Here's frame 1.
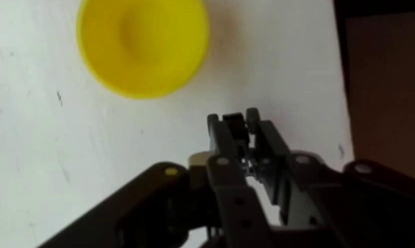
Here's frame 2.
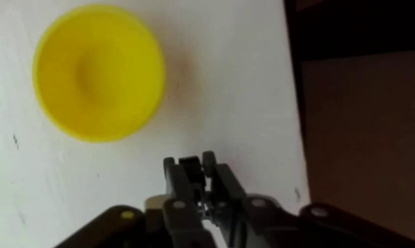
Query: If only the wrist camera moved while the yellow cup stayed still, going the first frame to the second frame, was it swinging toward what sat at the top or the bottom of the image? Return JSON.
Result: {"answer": "the top"}
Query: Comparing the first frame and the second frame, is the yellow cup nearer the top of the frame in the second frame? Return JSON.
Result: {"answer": "no"}
